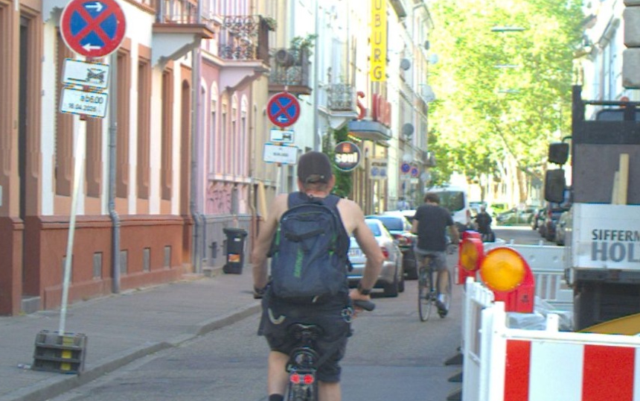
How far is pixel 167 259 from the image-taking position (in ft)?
140

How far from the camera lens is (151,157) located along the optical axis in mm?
41291

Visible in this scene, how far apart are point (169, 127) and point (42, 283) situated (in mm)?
11514

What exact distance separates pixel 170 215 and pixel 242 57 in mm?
10617

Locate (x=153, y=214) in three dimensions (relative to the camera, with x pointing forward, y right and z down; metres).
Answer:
(40.95, -2.68, 0.22)

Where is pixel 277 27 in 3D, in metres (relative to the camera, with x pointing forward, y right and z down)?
(60.35, -1.00, -4.06)

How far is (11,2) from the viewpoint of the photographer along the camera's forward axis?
3079 centimetres

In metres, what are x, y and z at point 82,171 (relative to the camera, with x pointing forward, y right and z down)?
(35.62, -3.32, -0.40)

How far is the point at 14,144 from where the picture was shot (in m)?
31.2

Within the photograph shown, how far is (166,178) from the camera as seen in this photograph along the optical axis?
143 ft

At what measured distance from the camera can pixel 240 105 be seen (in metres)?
53.3

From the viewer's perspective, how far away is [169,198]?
4349cm

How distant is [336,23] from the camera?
3098 inches

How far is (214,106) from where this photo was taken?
4902 centimetres
